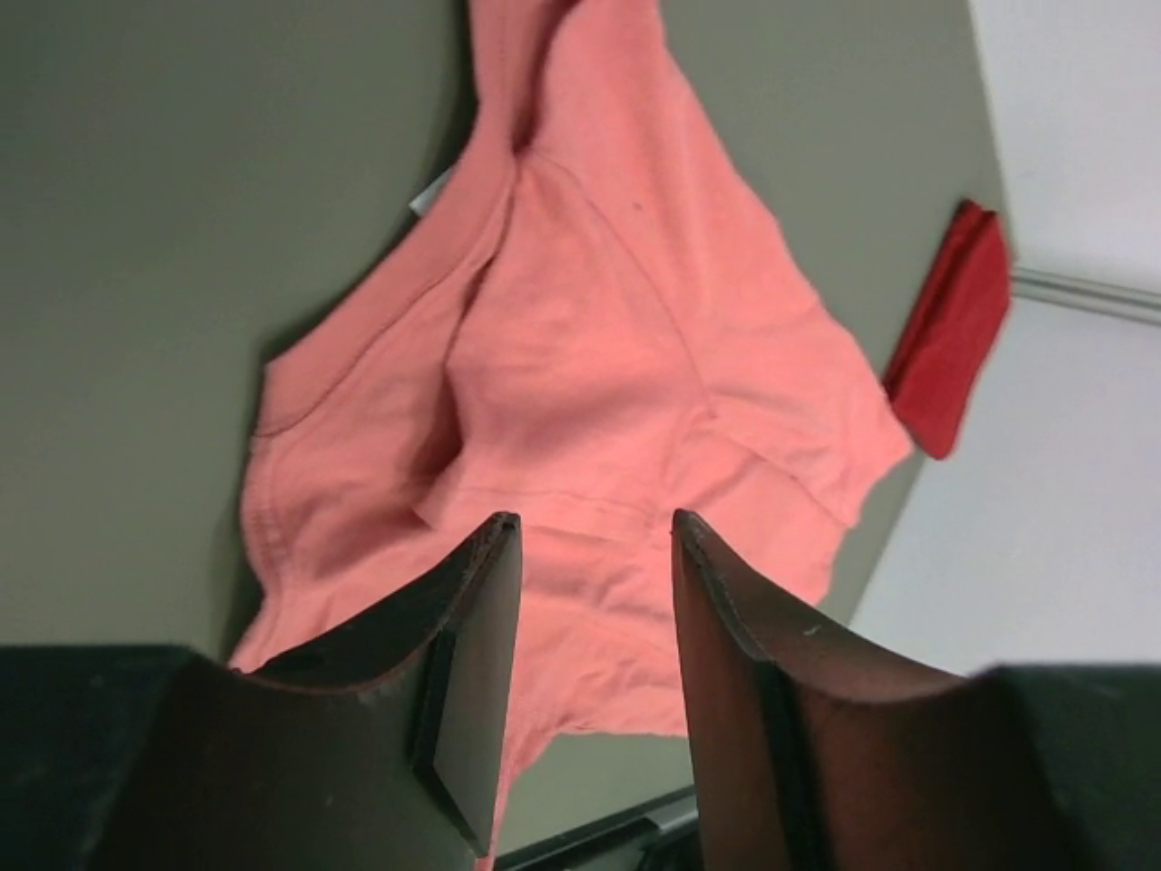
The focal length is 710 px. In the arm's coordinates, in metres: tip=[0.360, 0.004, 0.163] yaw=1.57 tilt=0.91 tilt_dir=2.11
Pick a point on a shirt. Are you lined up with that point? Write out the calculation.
Shirt: pixel (599, 347)
Where the gripper would land if it went straight down: (287, 373)
Gap right in the picture ~ 0.150 m
Gap up in the picture ~ -0.029 m (measured in the arm's xy plane; from this camera angle, the point appears above the landing spot)
Picture right, in the arm's axes = (cos(yaw), sin(yaw)) = (cos(1.57), sin(1.57)) = (0.001, 1.000)
Picture up, in the arm's axes = (-sin(yaw), cos(yaw)) = (-1.000, 0.001)
Move = gap right * picture right + gap up * picture up = 0.150 * (0.001, 1.000) + (-0.029) * (-1.000, 0.001) = (0.029, 0.150) m
Target = tip + move = (0.360, 0.004) + (0.029, 0.150) = (0.389, 0.154) m
Distance to move = sqrt(0.029**2 + 0.150**2) = 0.153 m
Lined up (within 0.02 m)? 0.153 >= 0.02, so no
